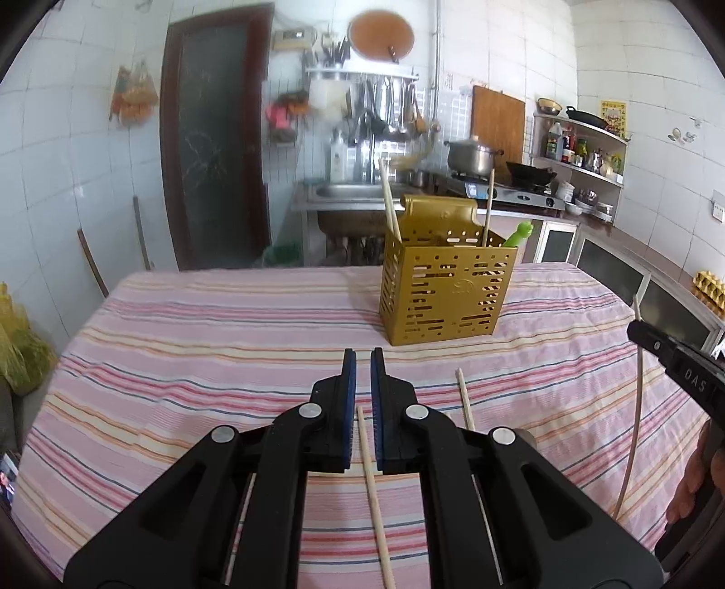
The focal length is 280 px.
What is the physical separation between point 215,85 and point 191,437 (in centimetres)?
166.3

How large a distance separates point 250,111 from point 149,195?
2.631 ft

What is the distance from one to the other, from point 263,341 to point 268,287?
13.2 cm

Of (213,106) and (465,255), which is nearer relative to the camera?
(465,255)

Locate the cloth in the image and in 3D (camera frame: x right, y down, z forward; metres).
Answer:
[204,340], at (-0.202, 0.066, 0.312)

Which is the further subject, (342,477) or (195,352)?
(195,352)

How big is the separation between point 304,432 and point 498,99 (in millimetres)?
1994

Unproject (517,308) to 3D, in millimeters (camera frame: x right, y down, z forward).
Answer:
(253, 32, 408)

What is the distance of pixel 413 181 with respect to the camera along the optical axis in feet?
4.757

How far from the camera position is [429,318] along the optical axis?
329 mm

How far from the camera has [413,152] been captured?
1.437m

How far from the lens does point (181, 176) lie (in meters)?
1.291

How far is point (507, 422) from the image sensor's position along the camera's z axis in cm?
23.2

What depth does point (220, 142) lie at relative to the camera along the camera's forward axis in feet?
4.119

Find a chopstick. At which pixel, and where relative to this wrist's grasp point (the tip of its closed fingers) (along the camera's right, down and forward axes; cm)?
(373,489), offset (0.9, 12.4, 5.0)

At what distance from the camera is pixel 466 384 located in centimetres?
27.9

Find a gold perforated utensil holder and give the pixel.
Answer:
(447,290)

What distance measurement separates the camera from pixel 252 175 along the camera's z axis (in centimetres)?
139.0

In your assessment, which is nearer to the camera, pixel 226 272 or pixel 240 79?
pixel 226 272

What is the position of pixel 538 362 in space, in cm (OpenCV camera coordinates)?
(22.7, 9.6, 30.2)
